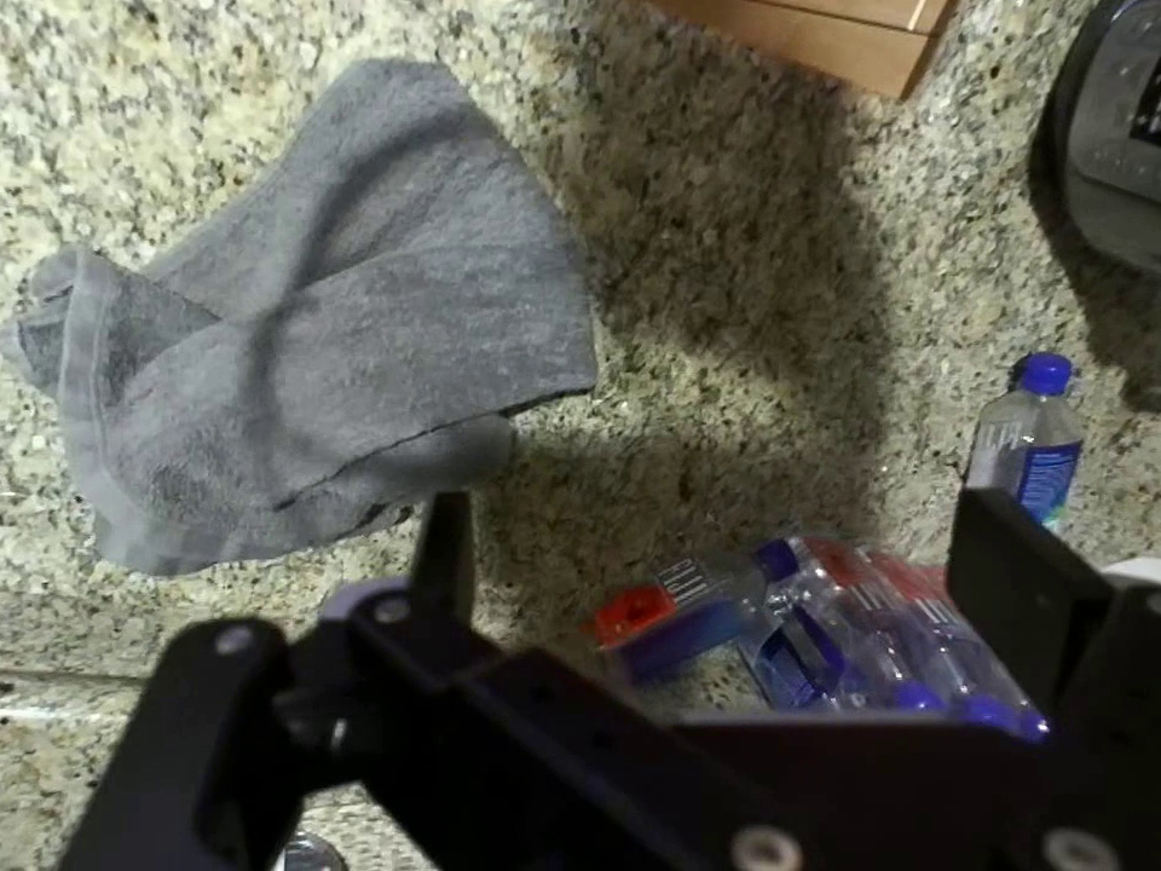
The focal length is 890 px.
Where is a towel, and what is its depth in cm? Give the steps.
Position in the image: (414, 319)
Endpoints: (76, 486), (547, 190)
Size in pixels = √((547 - 76)² + (486 - 190)²) = 556 px
Actual size ≈ 30.8 cm
Distance from the camera = focal length · actual size / size in pixels = 890 · 30.8 / 556 = 49.3 cm
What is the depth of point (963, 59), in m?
0.57
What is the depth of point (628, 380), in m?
0.64
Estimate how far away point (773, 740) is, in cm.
9.4
